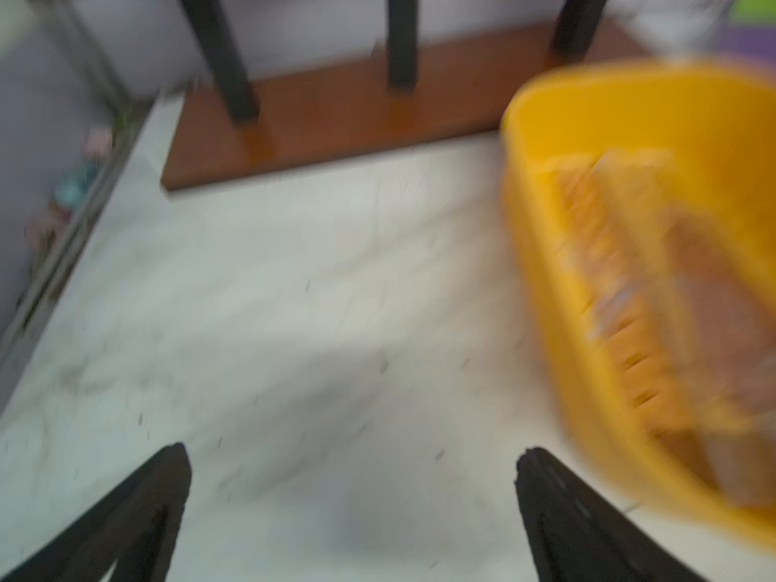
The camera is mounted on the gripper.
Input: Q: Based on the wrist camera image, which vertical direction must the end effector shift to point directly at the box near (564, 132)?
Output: Up.
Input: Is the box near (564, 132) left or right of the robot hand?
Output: Right.
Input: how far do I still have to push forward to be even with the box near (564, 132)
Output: 9.2 inches.
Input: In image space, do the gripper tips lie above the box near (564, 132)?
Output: No.
